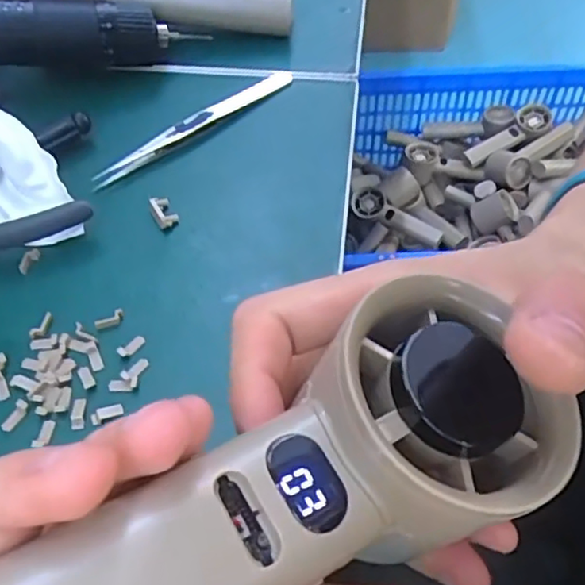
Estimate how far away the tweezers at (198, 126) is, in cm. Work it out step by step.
Edges: (92, 182), (290, 72)
Real size across the line of sight ≈ 12.2 cm
Size in the image = sqrt((290 - 92)^2 + (182 - 72)^2) = 227 px
Focal length ≈ 610 px
Distance = focal length * real size / size in the image = 610 * 12.2 / 227 = 32.8 cm
